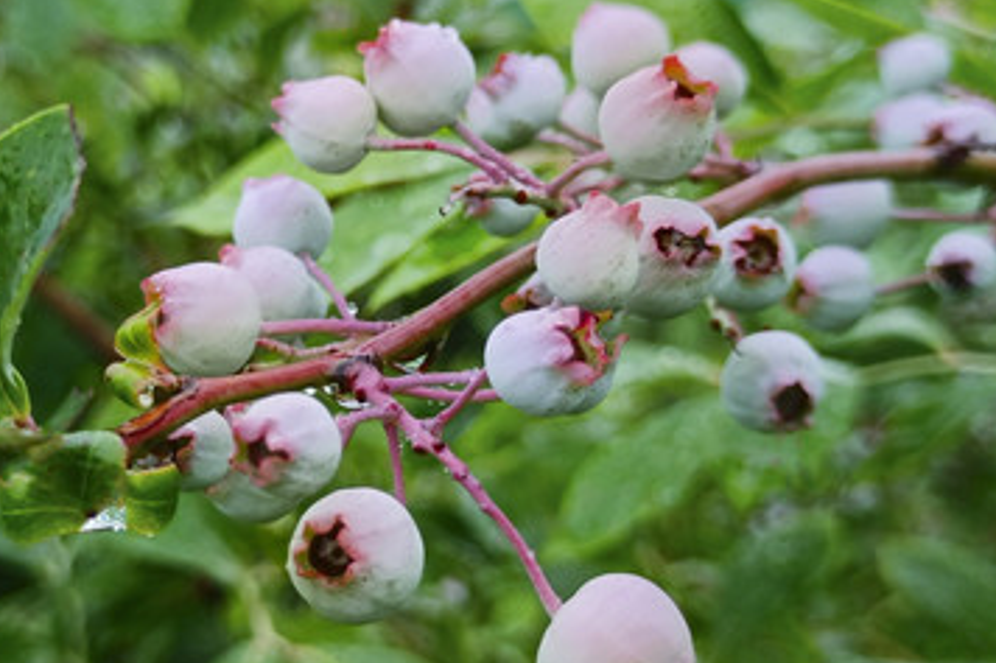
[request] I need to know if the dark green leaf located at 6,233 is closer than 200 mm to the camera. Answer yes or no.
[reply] yes
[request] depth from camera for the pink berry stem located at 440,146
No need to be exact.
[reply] 7 in
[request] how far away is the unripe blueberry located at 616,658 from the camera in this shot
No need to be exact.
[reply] 6 in
